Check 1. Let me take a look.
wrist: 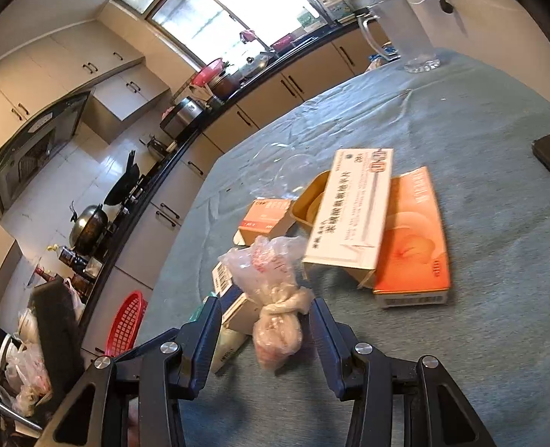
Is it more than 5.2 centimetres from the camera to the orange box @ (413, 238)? Yes.
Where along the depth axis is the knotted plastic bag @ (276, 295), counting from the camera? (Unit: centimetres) ~15.8 centimetres.
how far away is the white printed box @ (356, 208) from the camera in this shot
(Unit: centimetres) ~15.4 centimetres.
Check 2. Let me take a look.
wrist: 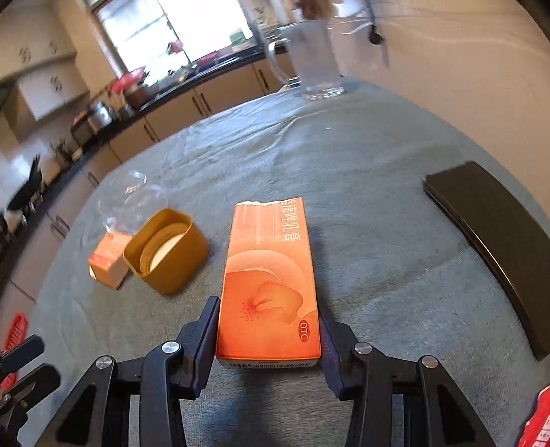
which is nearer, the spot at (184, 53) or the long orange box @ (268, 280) The long orange box @ (268, 280).
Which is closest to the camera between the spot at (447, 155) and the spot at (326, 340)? The spot at (326, 340).
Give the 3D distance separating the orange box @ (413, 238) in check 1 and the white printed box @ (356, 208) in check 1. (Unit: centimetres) ~4.5 centimetres.
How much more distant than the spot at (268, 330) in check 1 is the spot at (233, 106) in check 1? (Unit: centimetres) ~125.4 centimetres.
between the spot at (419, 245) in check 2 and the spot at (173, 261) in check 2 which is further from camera The spot at (173, 261) in check 2.
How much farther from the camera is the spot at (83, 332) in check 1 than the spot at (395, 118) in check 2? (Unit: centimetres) 33.7 centimetres.
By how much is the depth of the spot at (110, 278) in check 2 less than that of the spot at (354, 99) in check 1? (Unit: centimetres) 18.7 centimetres.
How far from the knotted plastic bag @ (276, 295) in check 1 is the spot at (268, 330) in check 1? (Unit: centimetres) ~2.6 centimetres.
